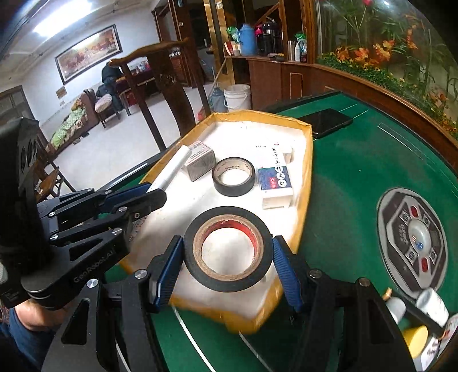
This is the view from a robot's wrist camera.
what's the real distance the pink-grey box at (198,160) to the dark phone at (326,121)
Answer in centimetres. 29.3
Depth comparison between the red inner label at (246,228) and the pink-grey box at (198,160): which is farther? pink-grey box
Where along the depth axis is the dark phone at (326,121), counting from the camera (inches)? 12.6
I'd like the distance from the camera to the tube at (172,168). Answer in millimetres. 170
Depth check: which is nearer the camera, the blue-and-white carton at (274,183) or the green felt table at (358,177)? blue-and-white carton
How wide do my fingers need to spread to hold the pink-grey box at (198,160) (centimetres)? 4.7
